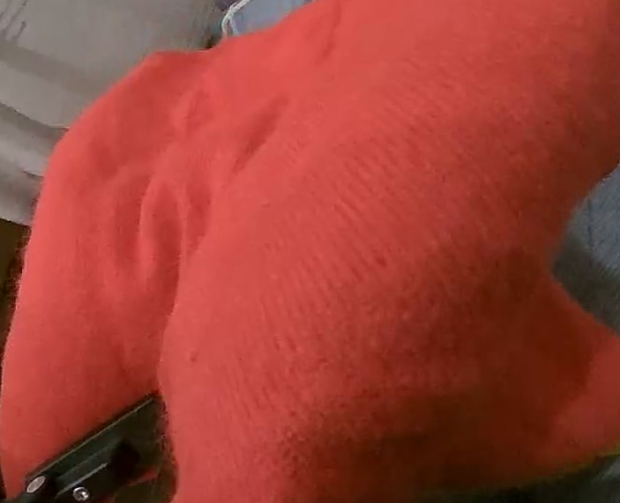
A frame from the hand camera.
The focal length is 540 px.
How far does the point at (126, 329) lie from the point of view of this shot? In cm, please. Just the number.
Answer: 13.9
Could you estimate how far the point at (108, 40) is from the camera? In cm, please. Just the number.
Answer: 64.0
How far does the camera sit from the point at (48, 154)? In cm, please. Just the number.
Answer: 83.5
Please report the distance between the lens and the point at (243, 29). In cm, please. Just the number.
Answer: 54.4
